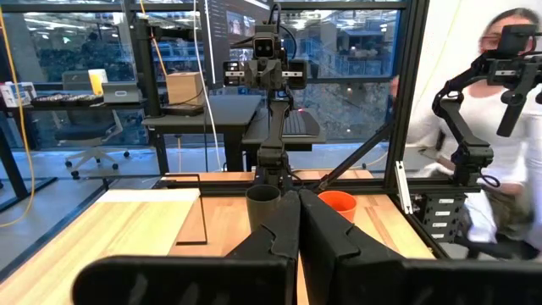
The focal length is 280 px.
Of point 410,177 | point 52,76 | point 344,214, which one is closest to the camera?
point 344,214

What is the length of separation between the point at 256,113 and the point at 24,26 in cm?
301.8

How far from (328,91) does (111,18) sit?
7.985ft

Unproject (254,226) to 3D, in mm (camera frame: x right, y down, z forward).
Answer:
(-42, 159, 612)

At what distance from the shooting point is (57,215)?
217.9 centimetres

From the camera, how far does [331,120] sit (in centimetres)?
336.3

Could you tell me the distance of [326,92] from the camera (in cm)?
323.8

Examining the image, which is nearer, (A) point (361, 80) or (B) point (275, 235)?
(B) point (275, 235)

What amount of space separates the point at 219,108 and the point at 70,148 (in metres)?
2.799

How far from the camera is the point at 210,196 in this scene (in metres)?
0.818

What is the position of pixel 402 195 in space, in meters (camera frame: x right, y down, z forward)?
(0.360, 0.110, 0.759)

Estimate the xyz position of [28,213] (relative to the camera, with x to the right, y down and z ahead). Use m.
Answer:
(-1.988, 0.473, 2.200)

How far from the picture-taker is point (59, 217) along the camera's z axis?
7.070 ft

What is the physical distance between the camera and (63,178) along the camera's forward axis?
274.2 centimetres

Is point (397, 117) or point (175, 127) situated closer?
point (397, 117)

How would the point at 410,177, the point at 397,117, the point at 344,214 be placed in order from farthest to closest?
the point at 410,177 → the point at 397,117 → the point at 344,214

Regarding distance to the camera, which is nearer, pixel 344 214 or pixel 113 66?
pixel 344 214

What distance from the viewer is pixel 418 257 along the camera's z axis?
0.590 meters

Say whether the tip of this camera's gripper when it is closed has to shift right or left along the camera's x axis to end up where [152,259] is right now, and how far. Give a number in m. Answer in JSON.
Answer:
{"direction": "left", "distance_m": 0.026}

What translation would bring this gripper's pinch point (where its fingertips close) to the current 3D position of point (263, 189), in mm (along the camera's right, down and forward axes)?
(-32, 58, 517)

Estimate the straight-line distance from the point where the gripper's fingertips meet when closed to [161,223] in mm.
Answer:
417

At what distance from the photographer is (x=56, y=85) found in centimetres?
293.2

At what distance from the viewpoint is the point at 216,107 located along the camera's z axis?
1291 mm

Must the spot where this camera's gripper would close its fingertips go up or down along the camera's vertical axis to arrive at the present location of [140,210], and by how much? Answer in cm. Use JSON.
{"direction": "down", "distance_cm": 8.2}

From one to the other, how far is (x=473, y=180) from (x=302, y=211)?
942 mm

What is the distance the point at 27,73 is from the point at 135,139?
127.2 cm

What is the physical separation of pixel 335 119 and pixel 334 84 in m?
0.419
